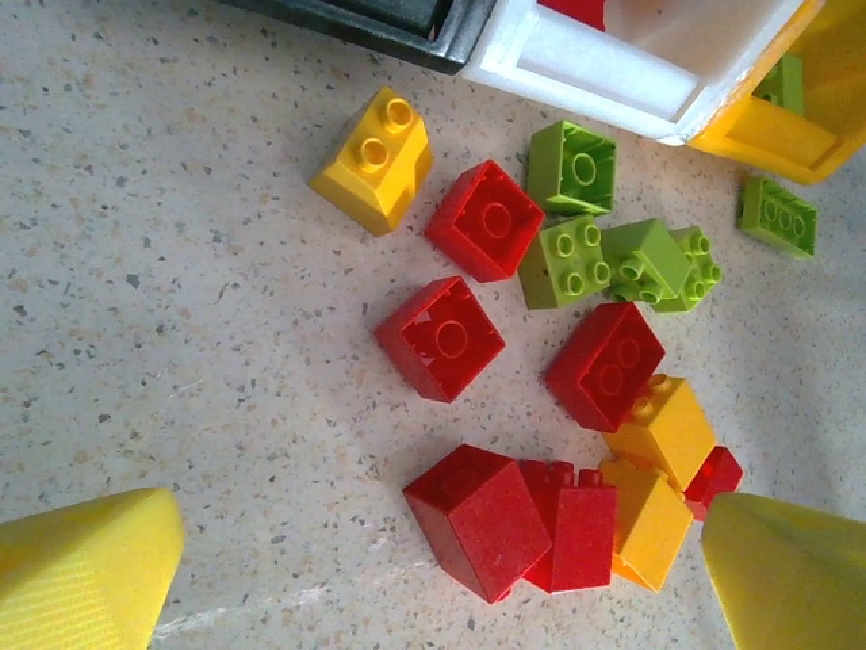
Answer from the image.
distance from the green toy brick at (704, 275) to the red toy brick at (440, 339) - 154 millimeters
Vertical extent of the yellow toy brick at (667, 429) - 32 millimeters
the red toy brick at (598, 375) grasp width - 37 millimeters
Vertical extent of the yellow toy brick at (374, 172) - 33 millimeters
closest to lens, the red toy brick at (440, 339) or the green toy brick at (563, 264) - the red toy brick
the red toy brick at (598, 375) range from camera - 216 millimeters
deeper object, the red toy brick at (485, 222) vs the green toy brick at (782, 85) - the green toy brick
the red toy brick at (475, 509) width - 41 millimeters
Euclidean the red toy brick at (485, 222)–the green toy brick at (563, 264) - 42 millimeters
